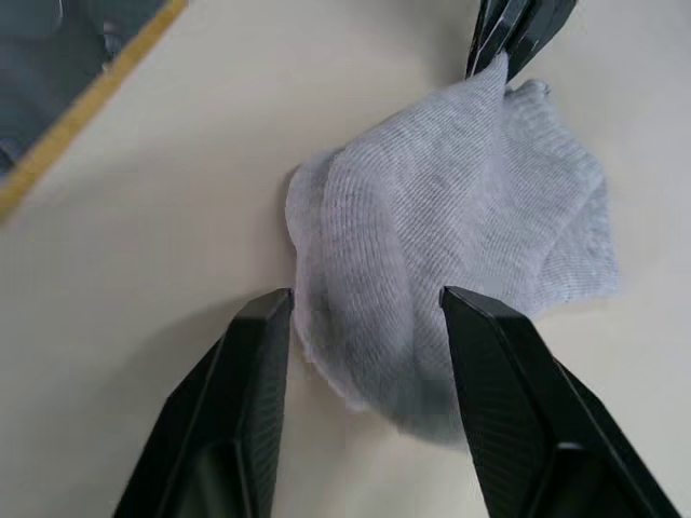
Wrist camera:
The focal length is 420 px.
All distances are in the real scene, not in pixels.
[request] From the spot at pixel (361, 408), how far is the spot at pixel (376, 229)?
[reply] 1.6 in
[request] As seen in the photo, which lies farther from the camera: the spot at pixel (524, 219) or the spot at pixel (77, 142)?
[reply] The spot at pixel (524, 219)
[request] Range to the spot at pixel (376, 229)?
[reply] 3.9 in
[request] how far between the spot at pixel (282, 249) and the spot at pixel (524, 219)
[reply] 3.4 in
